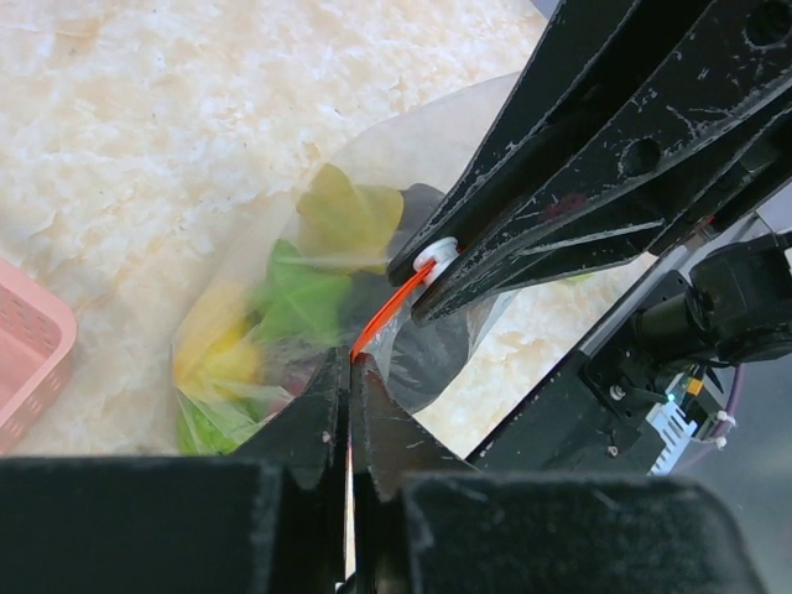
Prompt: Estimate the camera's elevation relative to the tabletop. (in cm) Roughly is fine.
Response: The camera is at 36cm.

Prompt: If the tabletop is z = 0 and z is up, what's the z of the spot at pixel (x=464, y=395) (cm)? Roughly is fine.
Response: It's 0cm up.

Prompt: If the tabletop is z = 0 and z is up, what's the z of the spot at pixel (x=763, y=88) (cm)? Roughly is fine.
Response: Its height is 32cm.

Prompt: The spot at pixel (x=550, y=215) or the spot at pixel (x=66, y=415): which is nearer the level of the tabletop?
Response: The spot at pixel (x=66, y=415) is lower.

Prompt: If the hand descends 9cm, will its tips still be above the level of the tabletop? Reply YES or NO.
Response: YES

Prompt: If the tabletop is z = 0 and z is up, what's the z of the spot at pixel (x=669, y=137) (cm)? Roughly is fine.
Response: It's 30cm up.

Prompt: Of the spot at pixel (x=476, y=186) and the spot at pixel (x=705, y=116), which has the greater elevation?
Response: It's the spot at pixel (x=705, y=116).

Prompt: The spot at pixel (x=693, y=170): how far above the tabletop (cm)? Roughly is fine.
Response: It's 29cm up.

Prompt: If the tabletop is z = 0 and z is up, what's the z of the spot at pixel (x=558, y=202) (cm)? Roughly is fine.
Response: Its height is 28cm.

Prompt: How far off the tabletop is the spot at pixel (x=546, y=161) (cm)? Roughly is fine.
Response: Its height is 27cm.

